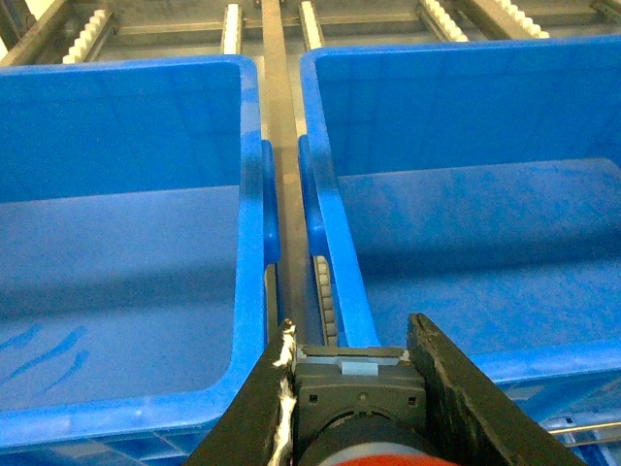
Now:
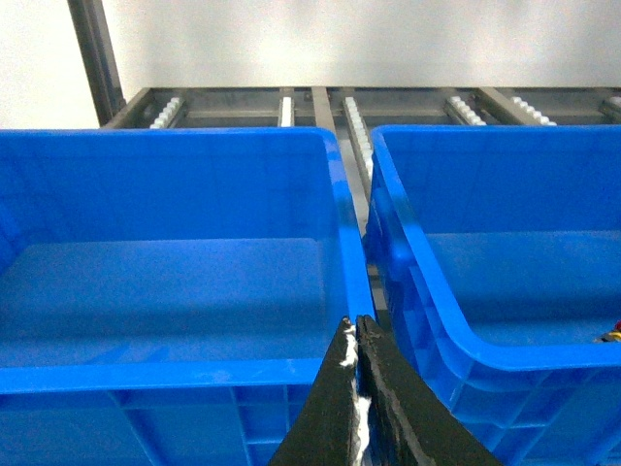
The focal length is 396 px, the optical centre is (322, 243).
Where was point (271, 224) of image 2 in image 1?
[200, 173]
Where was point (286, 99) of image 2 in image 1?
[232, 7]
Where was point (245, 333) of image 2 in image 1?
[172, 303]
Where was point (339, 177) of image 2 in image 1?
[250, 126]
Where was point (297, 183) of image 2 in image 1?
[220, 124]
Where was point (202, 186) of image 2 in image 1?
[107, 134]
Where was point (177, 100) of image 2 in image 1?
[101, 13]
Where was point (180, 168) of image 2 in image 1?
[74, 114]
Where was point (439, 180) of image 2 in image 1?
[388, 112]
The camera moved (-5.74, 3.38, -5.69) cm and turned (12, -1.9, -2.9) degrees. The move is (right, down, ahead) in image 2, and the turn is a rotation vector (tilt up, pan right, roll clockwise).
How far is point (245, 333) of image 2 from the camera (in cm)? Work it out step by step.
In image 1: (172, 303)
Lens distortion: small
Without the rotation = (172, 303) rotated by (-12, 1.9, 2.9) degrees = (174, 383)
Parallax in x = 174 - 245 = -71 px
Pixels from centre = 174 - 322 = -148 px
Depth = (focal length * move right - pixels from centre * move ahead) / parallax = (396 * (-5.74) - (-148) * (-5.69)) / (-71) = (-2273.04 - 842.12) / (-71) = -3115.16 / (-71) = 43.9 cm
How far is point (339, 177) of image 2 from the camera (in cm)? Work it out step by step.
In image 1: (250, 126)
Lens distortion: small
Without the rotation = (250, 126) rotated by (-12, 1.9, 2.9) degrees = (270, 209)
Parallax in x = 270 - 339 = -69 px
Pixels from centre = 270 - 322 = -52 px
Depth = (focal length * move right - pixels from centre * move ahead) / parallax = (396 * (-5.74) - (-52) * (-5.69)) / (-69) = (-2273.04 - 295.88) / (-69) = -2568.92 / (-69) = 37.2 cm
